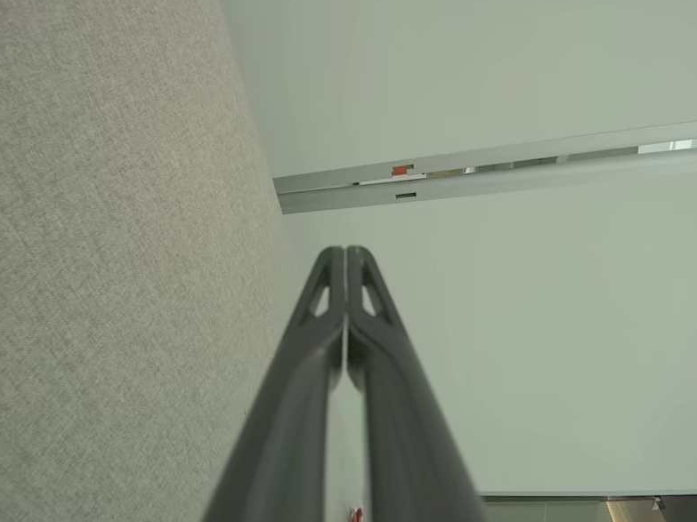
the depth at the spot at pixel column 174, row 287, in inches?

9.7 inches.

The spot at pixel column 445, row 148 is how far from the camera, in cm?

69.8 centimetres.

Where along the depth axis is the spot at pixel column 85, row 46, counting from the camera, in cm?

19.2 centimetres.

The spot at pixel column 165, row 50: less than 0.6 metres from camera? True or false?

True.

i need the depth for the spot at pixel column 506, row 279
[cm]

83.7 centimetres.

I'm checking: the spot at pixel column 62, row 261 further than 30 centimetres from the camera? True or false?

False.

